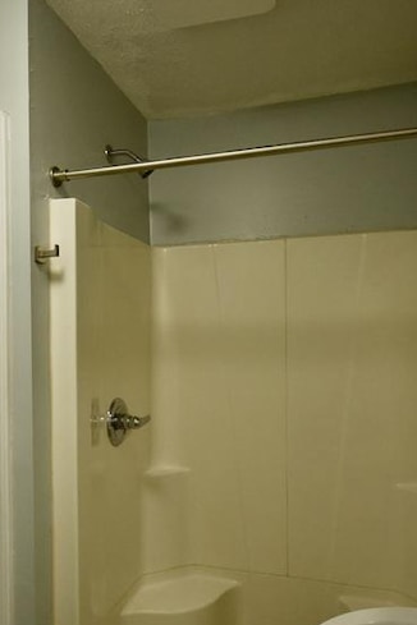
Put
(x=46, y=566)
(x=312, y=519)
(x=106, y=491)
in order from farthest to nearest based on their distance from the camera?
(x=312, y=519) → (x=106, y=491) → (x=46, y=566)

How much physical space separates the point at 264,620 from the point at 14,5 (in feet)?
7.63

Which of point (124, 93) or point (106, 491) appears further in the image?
point (124, 93)

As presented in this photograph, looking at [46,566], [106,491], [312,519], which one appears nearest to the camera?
[46,566]

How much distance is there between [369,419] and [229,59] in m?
1.42

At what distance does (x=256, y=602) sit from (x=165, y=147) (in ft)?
6.55

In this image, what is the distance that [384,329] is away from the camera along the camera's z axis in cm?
210

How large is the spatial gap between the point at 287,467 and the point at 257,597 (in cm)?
55

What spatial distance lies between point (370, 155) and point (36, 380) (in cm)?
160

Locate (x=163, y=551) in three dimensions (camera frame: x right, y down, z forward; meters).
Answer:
(-0.20, 1.00, 2.14)

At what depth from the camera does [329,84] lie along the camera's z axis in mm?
2160

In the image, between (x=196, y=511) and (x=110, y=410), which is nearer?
(x=110, y=410)

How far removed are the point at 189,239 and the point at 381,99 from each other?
936 mm

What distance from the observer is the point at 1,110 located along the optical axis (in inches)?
56.5

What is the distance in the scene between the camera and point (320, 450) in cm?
211

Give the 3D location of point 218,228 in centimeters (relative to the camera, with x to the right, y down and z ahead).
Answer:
(3, -36, 232)

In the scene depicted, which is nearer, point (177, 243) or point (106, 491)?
point (106, 491)

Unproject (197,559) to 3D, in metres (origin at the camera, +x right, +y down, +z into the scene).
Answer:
(-0.05, 1.05, 2.18)

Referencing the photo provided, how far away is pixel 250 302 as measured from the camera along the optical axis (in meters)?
2.23

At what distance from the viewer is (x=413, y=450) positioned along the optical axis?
2.04m

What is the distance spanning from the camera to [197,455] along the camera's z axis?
7.29 feet

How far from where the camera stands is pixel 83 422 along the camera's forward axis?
151 centimetres

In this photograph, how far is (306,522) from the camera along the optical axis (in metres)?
2.11
